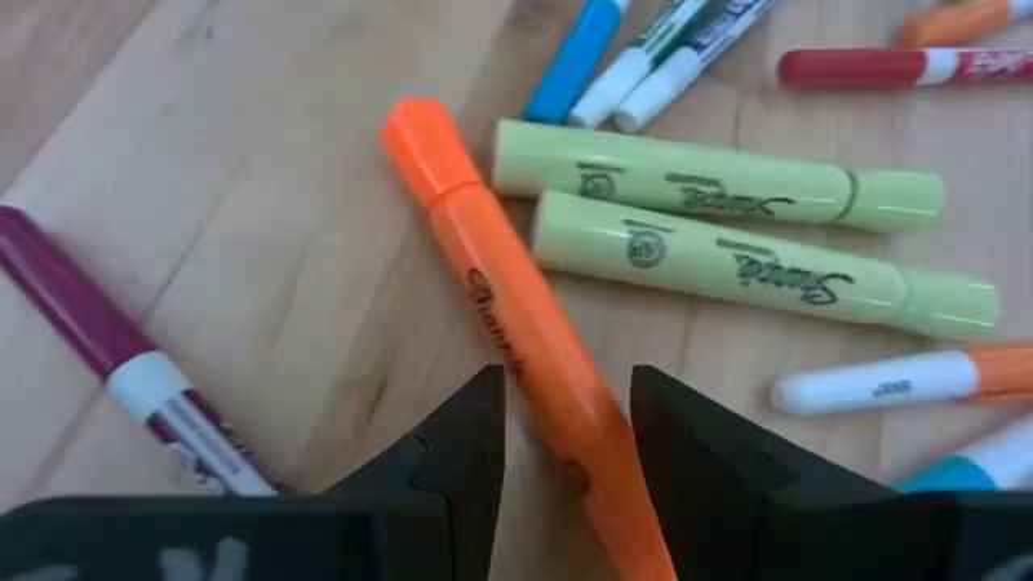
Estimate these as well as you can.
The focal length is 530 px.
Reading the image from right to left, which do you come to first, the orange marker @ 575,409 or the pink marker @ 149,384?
the orange marker
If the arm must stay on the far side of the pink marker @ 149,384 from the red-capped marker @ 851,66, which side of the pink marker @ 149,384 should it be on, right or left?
left
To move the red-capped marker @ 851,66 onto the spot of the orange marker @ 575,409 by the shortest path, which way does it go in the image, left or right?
left
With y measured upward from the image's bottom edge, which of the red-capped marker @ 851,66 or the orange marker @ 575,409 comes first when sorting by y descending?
the red-capped marker
